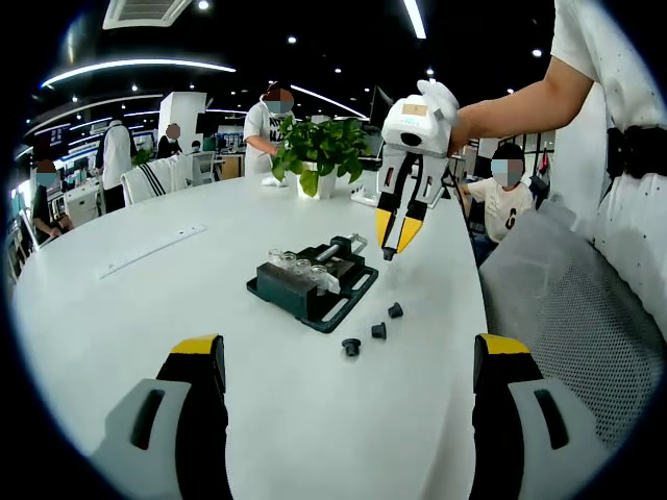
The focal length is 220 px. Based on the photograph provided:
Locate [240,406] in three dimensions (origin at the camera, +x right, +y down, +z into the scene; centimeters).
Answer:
(-8.6, 13.3, 12.8)

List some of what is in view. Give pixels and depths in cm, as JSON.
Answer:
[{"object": "stoppers", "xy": [377, 329], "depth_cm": 22.1}, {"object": "vise", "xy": [314, 286], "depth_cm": 22.7}]

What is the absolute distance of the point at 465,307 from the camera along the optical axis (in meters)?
0.276

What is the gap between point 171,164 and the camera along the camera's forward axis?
0.760 m

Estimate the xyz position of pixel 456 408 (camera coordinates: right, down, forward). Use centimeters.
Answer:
(10.1, 14.8, 13.7)

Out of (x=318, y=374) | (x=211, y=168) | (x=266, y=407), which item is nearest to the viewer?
(x=266, y=407)

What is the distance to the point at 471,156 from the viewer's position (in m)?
4.236

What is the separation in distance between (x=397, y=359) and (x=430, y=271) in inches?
8.28

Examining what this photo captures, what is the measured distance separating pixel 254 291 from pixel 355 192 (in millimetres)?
570

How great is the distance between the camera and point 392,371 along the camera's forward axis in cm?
18.2

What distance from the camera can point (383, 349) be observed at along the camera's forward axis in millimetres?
208

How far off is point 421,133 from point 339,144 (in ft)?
1.714

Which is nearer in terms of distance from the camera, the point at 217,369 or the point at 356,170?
the point at 217,369

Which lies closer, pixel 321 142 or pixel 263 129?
pixel 321 142

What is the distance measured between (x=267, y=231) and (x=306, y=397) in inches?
14.72

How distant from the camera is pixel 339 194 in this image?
0.862 metres

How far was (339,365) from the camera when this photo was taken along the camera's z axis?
0.187 m

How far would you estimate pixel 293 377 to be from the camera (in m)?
0.167
